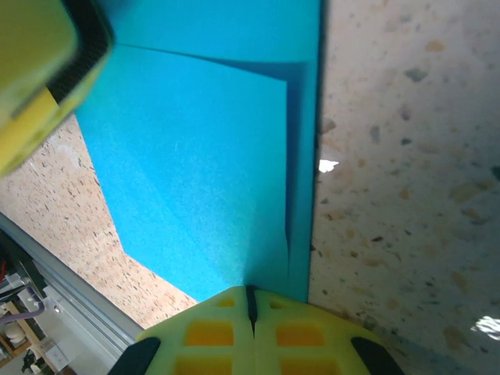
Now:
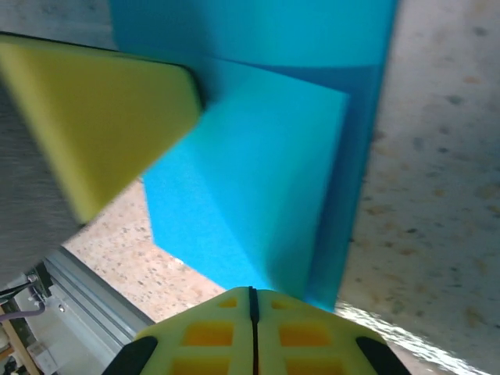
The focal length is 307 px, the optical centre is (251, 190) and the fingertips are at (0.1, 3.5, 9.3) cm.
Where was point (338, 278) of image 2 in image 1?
[305, 290]
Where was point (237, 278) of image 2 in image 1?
[205, 288]
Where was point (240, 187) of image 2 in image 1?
[191, 190]
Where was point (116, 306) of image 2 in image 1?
[105, 308]
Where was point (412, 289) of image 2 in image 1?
[384, 304]
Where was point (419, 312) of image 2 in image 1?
[394, 329]
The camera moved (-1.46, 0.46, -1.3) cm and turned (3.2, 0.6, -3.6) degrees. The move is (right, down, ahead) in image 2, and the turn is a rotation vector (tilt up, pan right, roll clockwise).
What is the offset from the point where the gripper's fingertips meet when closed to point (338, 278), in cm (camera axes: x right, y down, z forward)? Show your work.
Same point in image 1: (305, 290)
Lens distortion: small
Corrected for the turn = (305, 290) rotated by (-3.2, -0.6, 3.6) degrees = (296, 312)
Shift in x = 296 − 338 = -42 px
Pixels from centre = 296 − 251 = 45 px
Depth = (focal length × move right − pixels from centre × move ahead) / shift = (307 × (-1.46) − 45 × (-1.3)) / (-42) = (-448.22 − (-58.5)) / (-42) = -389.72 / (-42) = 9.3 cm
Right of the camera = (x − centre x) × depth / focal length = (338 − 251) × 9.3 / 307 = 2.6 cm
Down from the camera = (y − centre y) × depth / focal length = (278 − 190) × 9.3 / 307 = 2.7 cm
From the fingertips = (right, down, depth) − fingertips = (2.6, 2.7, 9.3) − (0.1, 3.5, 9.3) = (2.5, -0.8, 0.0) cm
Is that point where the fingertips would close? maybe
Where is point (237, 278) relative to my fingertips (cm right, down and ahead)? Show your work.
Same point in image 1: (205, 288)
Lens distortion: small
Corrected for the turn = (205, 288) rotated by (-3.2, -0.6, 3.6) degrees = (194, 304)
Shift in x = 194 − 237 = -43 px
Pixels from centre = 194 − 251 = -57 px
Depth = (focal length × move right − pixels from centre × move ahead) / shift = (307 × (-1.46) − (-57) × (-1.3)) / (-43) = (-448.22 − 74.1) / (-43) = -522.32 / (-43) = 12.1 cm
Right of the camera = (x − centre x) × depth / focal length = (237 − 251) × 12.1 / 307 = -0.6 cm
Down from the camera = (y − centre y) × depth / focal length = (278 − 190) × 12.1 / 307 = 3.5 cm
From the fingertips = (right, down, depth) − fingertips = (-0.6, 3.5, 12.1) − (0.1, 3.5, 9.3) = (-0.7, 0.0, 2.8) cm
Is that point where the fingertips would close? no
